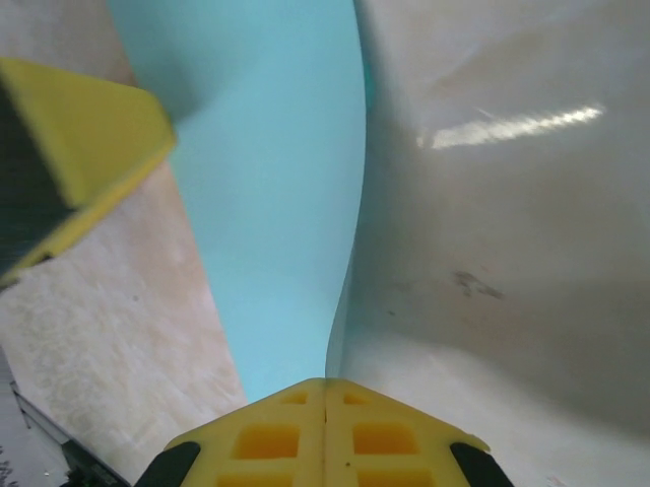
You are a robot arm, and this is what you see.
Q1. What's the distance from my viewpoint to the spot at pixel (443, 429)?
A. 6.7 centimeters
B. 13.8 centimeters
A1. A

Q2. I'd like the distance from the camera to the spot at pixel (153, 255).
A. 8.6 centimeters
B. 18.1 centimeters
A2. B

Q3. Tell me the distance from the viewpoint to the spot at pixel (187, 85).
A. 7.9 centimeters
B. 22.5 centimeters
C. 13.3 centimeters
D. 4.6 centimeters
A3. C

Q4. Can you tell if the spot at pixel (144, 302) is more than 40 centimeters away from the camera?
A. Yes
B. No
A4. B

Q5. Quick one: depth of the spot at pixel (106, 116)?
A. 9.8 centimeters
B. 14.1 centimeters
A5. A

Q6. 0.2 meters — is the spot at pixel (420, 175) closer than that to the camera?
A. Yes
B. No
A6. A

